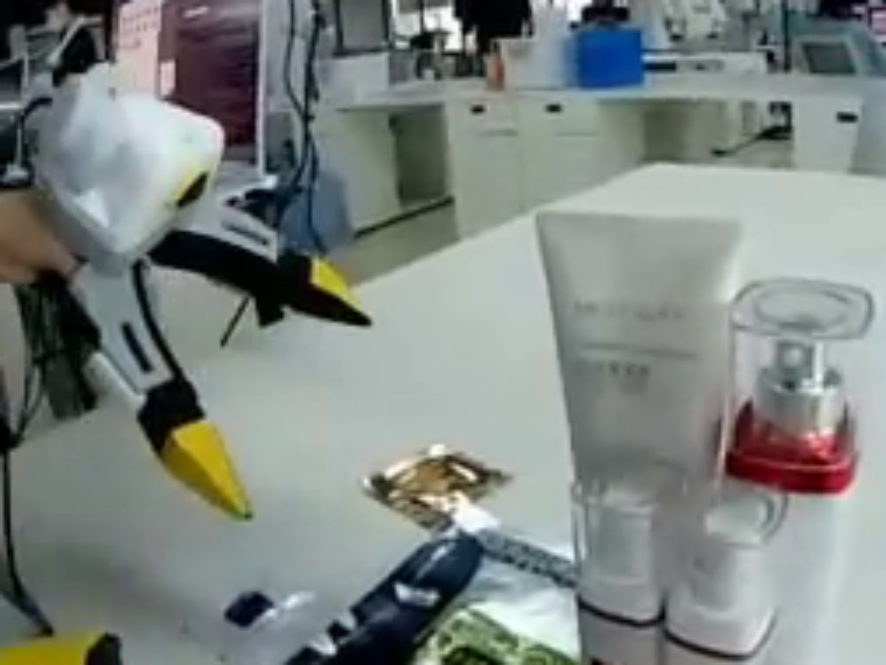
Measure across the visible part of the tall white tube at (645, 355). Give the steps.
True size ≈ 5.0 cm
Edges: (558, 351), (726, 360)
Apparent size = √((726 − 558)² + (360 − 351)²) = 168 px
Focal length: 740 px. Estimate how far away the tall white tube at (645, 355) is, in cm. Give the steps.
Distance from the camera = focal length × true size ÷ apparent size = 740 × 5.0 ÷ 168 = 22.0 cm
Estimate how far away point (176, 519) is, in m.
0.388
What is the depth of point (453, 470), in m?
0.429
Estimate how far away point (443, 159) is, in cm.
394.1
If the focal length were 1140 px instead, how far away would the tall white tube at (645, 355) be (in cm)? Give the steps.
Distance from the camera = focal length × true size ÷ apparent size = 1140 × 5.0 ÷ 168 = 33.9 cm
